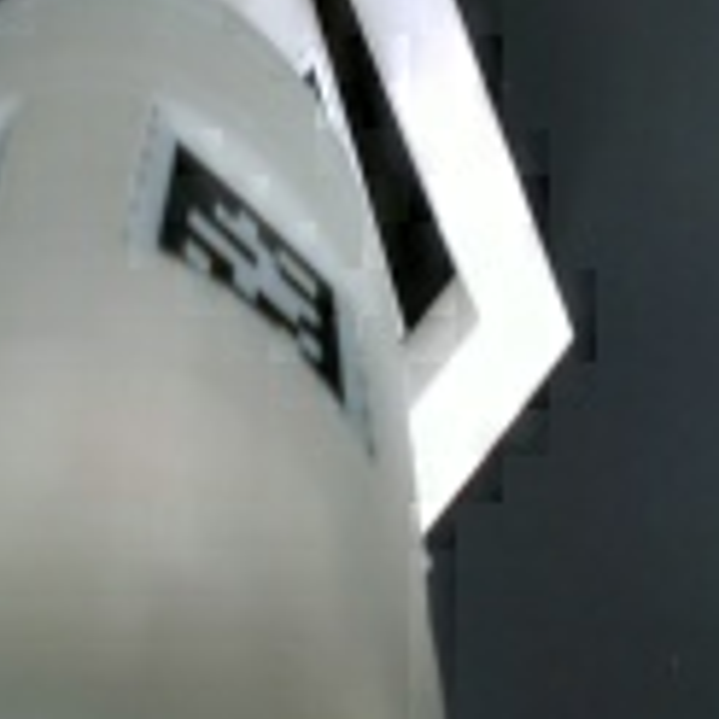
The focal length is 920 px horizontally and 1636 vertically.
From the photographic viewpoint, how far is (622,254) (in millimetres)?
288

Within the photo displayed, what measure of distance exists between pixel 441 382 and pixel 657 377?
0.083 m

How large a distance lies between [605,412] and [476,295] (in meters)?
0.066

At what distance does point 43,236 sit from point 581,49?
222 millimetres

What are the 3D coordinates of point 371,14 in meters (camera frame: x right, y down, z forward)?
(0.003, -0.050, 0.237)

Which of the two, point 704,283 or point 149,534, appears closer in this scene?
point 149,534

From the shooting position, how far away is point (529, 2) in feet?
0.893

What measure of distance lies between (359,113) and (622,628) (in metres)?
0.133

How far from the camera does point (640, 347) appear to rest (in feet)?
0.962

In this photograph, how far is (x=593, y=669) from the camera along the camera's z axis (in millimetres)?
309

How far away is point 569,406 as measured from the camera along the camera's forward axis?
0.962ft

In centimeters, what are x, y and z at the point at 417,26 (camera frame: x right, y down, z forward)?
(1.5, -4.8, 23.8)

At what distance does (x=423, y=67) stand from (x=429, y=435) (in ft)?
0.188

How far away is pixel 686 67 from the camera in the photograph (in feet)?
0.924

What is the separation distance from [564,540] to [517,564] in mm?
16

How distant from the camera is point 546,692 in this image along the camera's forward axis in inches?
12.14

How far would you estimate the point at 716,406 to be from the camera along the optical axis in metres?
0.300

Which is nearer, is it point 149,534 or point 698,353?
point 149,534

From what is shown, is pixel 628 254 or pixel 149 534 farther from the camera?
pixel 628 254

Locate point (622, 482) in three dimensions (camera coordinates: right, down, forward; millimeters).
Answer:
(86, 23, 300)

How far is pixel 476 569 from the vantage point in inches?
11.72
